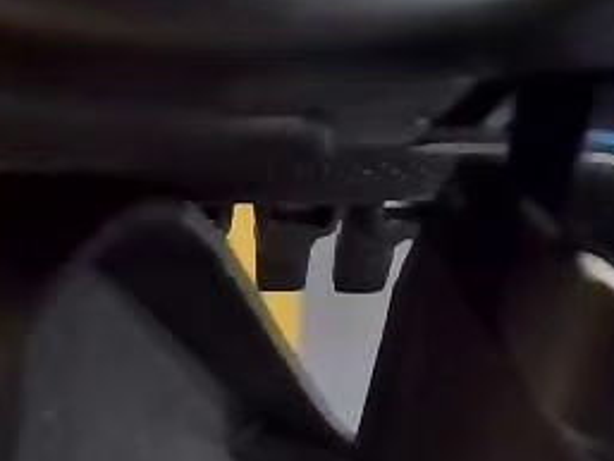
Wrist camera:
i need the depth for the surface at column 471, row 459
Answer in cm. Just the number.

5.7

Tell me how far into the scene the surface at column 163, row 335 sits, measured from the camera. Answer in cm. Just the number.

9.7

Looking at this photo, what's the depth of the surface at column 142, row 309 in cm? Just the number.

9.1

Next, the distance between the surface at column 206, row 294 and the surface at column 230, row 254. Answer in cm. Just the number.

0.6

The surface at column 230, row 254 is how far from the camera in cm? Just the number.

9.4

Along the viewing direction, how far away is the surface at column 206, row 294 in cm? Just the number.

9.4

